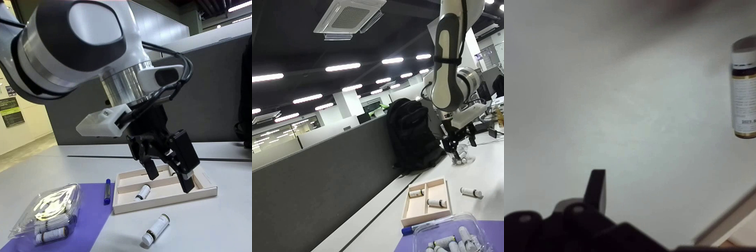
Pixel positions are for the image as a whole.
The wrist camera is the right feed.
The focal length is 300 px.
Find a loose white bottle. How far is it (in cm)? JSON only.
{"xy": [746, 104], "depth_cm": 27.1}
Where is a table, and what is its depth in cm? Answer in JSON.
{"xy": [531, 80], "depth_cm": 30.2}
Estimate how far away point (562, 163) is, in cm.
34.1
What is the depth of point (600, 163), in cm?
33.5
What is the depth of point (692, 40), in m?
0.268
